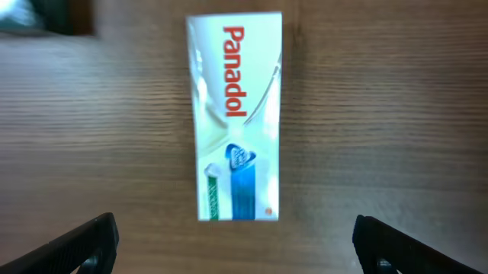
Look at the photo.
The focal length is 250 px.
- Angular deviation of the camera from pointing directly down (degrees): 13 degrees
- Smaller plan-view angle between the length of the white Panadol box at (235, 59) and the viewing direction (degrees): 5 degrees
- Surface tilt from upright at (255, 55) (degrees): 87 degrees
